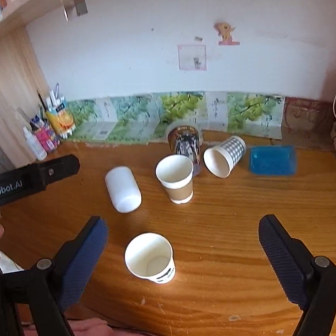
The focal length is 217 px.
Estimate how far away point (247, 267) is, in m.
0.330
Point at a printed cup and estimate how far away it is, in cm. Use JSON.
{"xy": [186, 141], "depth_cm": 48.1}
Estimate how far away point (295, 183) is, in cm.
43.5
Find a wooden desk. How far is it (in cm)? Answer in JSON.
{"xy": [303, 219], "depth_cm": 37.1}
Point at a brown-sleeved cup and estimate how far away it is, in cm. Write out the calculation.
Pixel: (176, 179)
Edge pixels: (173, 202), (175, 154)
Span in the image = √((175 − 173)² + (202 − 154)²) = 48 px
Real span ≈ 9.8 cm
Distance from the camera = focal length × real span ÷ span in the image = 217 × 9.8 ÷ 48 = 44.3 cm
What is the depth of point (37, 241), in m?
0.411
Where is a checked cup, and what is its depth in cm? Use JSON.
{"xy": [225, 155], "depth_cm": 43.8}
